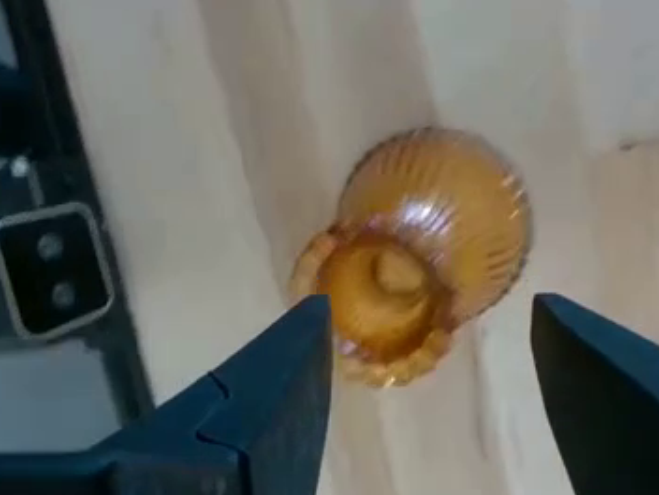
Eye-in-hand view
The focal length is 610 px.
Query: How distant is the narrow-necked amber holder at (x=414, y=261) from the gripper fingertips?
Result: 2.6cm.
